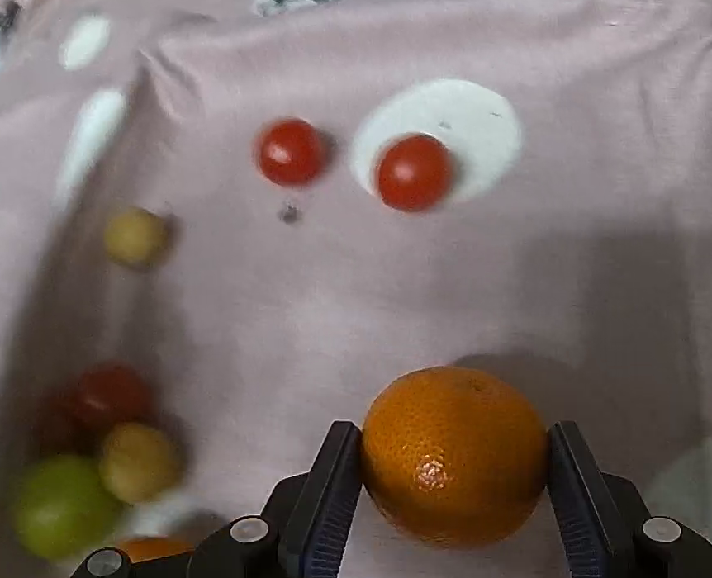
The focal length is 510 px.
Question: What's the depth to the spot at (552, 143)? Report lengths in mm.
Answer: ~177 millimeters

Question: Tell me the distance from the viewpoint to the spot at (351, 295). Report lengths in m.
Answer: ~0.171 meters

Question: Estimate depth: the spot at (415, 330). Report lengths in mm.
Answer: ~158 millimeters

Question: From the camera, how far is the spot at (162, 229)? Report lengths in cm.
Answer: ~20.0 centimeters

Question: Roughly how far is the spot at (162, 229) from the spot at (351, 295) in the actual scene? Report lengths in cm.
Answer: ~8.9 centimeters

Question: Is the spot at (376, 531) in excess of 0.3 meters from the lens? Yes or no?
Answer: no

